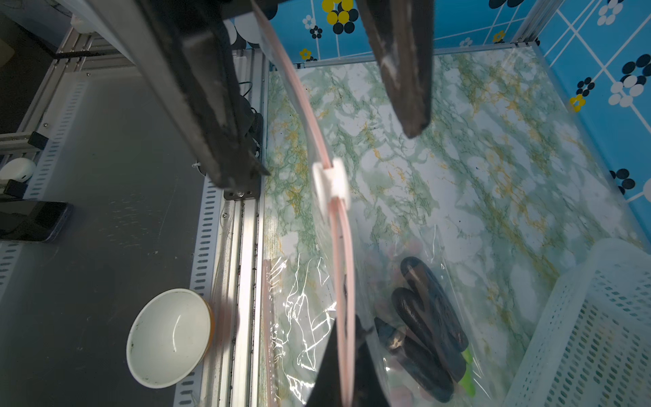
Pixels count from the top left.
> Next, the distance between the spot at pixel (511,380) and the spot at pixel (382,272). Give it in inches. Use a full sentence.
The Euclidean distance from the spot at pixel (511,380) to the spot at pixel (382,272) measures 9.6 in.
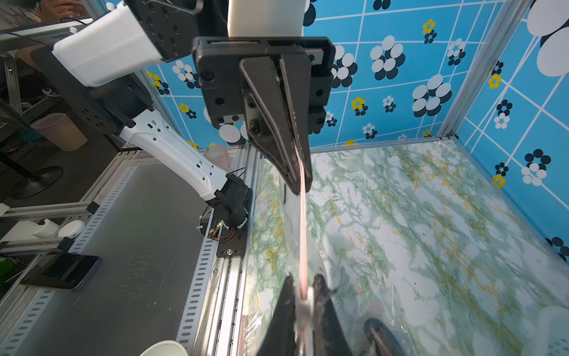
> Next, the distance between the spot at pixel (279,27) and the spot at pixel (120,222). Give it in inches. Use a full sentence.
The Euclidean distance from the spot at pixel (279,27) to the spot at pixel (120,222) measures 28.2 in.
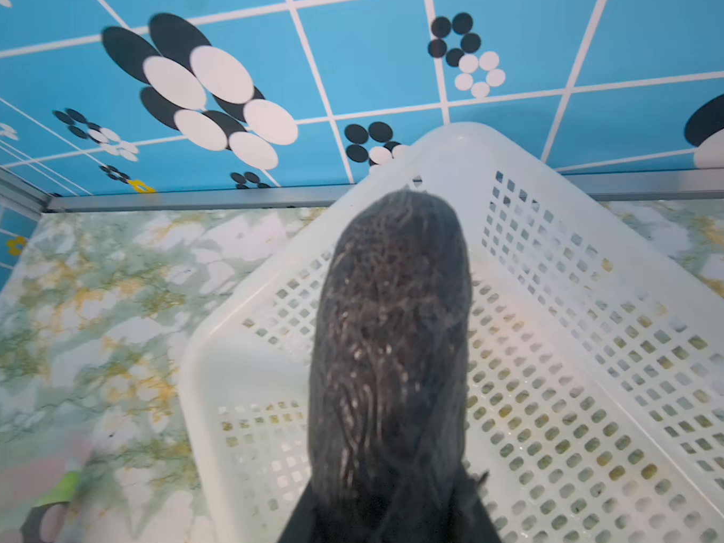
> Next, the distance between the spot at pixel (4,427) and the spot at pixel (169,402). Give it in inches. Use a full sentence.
The Euclidean distance from the spot at pixel (4,427) to the spot at pixel (169,402) measures 8.9 in.
